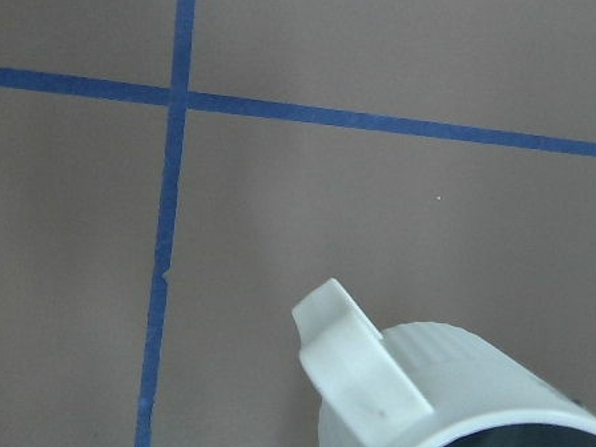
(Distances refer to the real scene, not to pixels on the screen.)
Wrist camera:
How much distance lies between the point at (560,284) and the point at (180,385), point to point?
Measured point to point, the point at (560,284) and the point at (180,385) are 0.293 metres apart.

Distance of the point at (131,28) relative to the point at (314,133)?
A string stretched from the point at (314,133) to the point at (131,28) would measure 0.121 metres.

Find the real distance, not the image one, between the point at (220,325) and the point at (266,257).
The direct distance between the point at (220,325) and the point at (266,257) works out to 0.051 metres.

How far off is the point at (131,28) from whoever took this picture?
The point at (131,28) lies at roughly 0.326 metres from the camera.

The point at (108,331) is how far from the camera?
In this image, the depth of the point at (108,331) is roughly 0.361 metres.

How far is the point at (266,257) from where the picture was taken?
The z-distance from the camera to the point at (266,257) is 0.384 metres.

From the camera's point of view, is the point at (314,133) more than 0.3 metres away?
yes

